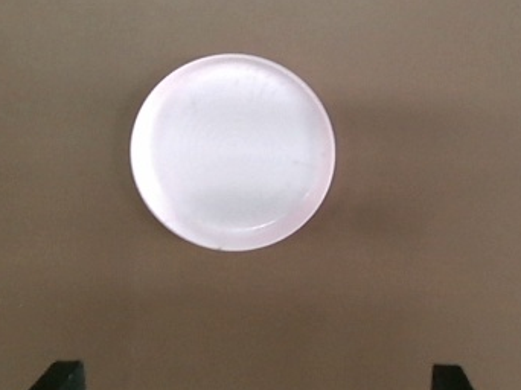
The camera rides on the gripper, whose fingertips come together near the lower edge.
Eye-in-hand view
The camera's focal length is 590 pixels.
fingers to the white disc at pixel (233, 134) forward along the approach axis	393 millimeters
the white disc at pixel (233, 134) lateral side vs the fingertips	Left
